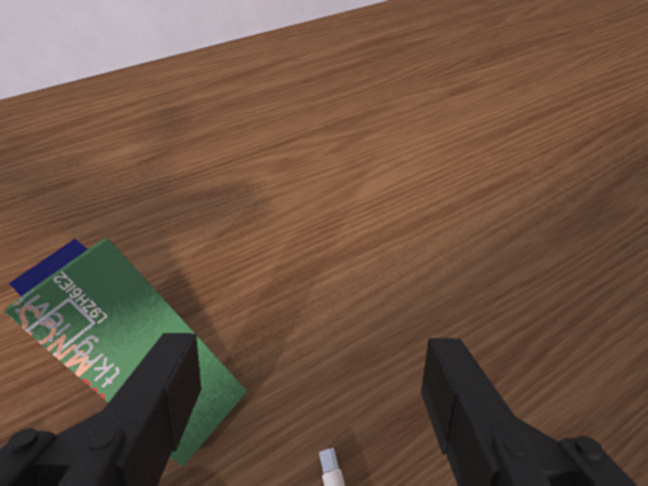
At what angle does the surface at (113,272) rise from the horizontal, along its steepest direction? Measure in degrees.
53
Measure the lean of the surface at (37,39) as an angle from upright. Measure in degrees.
0
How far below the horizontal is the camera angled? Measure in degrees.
51
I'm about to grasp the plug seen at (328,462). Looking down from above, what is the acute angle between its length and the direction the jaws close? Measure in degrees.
75
